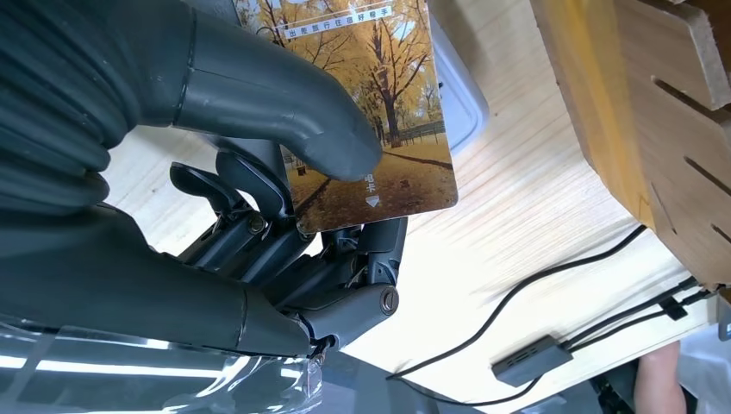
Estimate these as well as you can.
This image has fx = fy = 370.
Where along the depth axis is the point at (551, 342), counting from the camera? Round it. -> 42 centimetres.
